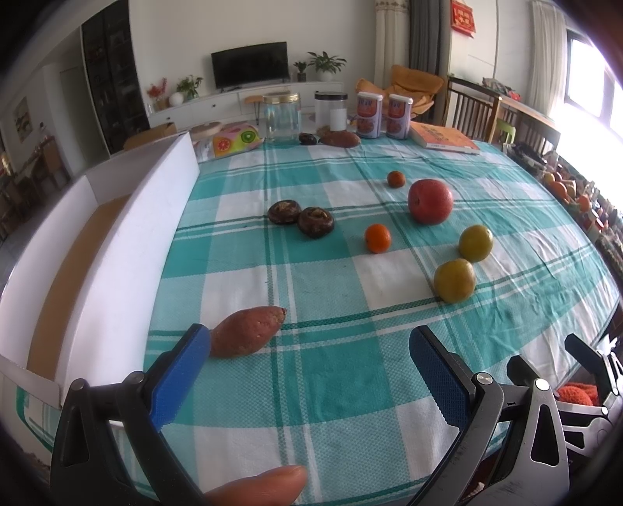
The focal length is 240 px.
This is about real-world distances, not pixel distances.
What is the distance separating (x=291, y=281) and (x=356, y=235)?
10.7 cm

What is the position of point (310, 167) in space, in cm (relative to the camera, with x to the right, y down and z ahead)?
(0.5, -17.8, 44.8)

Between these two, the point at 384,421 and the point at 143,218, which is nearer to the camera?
the point at 384,421

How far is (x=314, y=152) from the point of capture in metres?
0.491

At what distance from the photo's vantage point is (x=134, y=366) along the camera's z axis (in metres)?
0.174

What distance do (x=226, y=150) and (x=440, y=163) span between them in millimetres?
498

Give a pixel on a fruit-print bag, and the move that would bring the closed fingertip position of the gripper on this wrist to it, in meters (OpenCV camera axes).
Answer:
(234, 141), offset (-0.173, -0.307, 0.366)

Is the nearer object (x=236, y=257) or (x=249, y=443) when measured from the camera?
(x=249, y=443)

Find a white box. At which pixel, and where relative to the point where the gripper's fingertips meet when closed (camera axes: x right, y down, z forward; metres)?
(129, 249), offset (-0.188, -0.043, 0.071)

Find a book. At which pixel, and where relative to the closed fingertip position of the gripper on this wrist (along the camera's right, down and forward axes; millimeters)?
[444,136], offset (388, -379, 411)

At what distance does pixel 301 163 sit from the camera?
46.0 centimetres

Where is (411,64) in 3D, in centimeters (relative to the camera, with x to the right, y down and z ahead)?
(115.2, -215.1, 184.1)

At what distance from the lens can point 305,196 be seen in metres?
0.374

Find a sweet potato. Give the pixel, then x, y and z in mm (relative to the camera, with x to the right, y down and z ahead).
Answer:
(247,331), at (-50, 61, 189)

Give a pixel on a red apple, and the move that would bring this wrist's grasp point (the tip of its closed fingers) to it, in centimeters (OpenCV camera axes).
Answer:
[430, 201], offset (16.4, -11.0, 15.5)

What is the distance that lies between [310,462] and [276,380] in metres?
0.081

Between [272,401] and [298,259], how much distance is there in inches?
6.41

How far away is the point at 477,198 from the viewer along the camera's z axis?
0.375m

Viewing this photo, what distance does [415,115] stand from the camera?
1577mm

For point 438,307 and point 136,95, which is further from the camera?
point 136,95

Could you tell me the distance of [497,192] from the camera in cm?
39.5

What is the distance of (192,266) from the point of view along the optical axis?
284 mm

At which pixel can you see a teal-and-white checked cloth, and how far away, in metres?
(319, 374), 0.194 metres
